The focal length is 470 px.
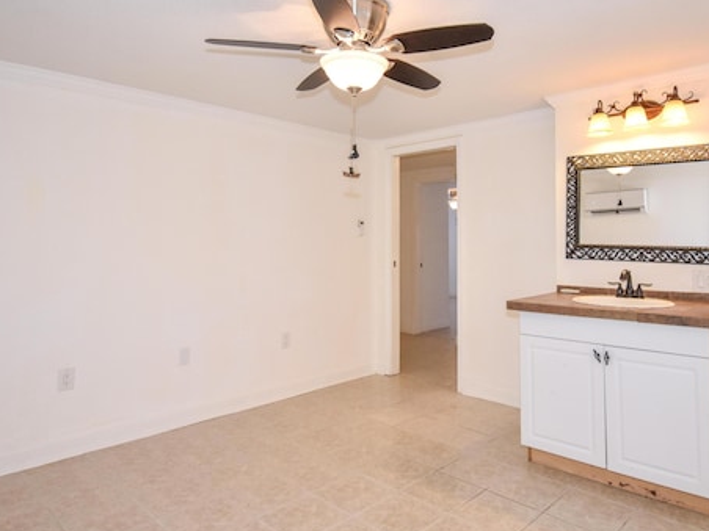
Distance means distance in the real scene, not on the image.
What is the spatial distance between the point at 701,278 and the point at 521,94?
1.54m

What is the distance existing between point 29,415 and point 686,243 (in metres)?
3.80

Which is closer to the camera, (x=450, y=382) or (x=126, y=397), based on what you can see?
(x=126, y=397)

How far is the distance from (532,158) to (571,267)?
922mm

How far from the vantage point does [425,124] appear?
385 cm

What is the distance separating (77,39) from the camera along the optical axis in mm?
2402

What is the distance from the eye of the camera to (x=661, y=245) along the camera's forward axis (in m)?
2.62

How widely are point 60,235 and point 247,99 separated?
56.1 inches

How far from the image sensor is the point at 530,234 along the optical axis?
347cm

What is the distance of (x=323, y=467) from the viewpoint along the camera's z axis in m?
2.64

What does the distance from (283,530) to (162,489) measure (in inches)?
30.2

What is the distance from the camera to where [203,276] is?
3.48 meters

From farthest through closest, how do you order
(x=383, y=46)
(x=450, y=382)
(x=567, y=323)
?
(x=450, y=382) > (x=567, y=323) > (x=383, y=46)

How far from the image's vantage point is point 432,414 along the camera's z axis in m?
3.44

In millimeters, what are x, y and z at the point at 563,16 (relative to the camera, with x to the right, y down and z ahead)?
(909, -1077, 2005)

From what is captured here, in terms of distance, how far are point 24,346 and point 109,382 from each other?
50cm

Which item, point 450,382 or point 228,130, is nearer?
point 228,130

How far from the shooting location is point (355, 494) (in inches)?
92.3

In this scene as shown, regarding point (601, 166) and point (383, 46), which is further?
point (601, 166)

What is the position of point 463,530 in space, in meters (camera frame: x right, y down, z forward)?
(0.48, 1.15, 2.01)

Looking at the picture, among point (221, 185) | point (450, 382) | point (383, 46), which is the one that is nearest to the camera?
point (383, 46)

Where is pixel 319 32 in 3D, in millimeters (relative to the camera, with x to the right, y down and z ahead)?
(-156, -1084, 2235)

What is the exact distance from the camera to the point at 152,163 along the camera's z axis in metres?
3.24
